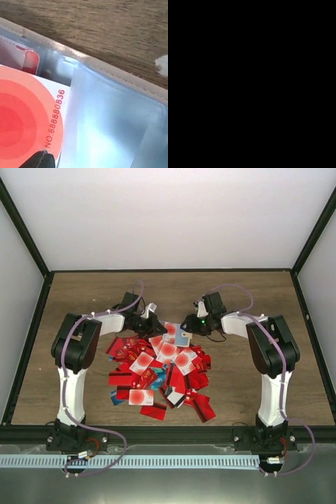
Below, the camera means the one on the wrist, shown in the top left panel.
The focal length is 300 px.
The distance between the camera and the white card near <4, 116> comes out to 0.131 metres.
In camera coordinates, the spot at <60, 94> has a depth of 0.122 metres.
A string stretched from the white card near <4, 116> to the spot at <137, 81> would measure 0.060 metres.
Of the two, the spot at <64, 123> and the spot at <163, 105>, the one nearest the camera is the spot at <163, 105>.
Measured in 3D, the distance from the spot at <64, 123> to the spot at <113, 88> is 0.028 metres.
